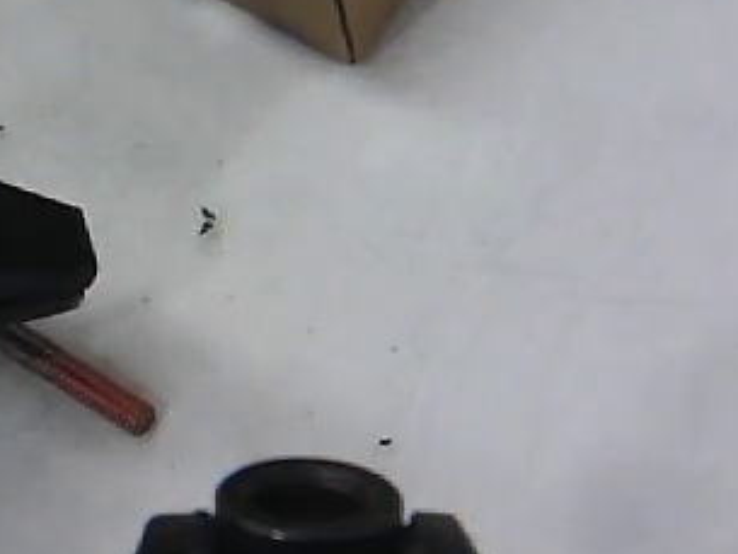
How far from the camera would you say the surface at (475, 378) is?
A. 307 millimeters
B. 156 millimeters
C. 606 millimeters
A
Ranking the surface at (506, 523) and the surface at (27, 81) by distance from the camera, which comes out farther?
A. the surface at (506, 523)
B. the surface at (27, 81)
B
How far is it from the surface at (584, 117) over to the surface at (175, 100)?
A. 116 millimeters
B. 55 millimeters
A
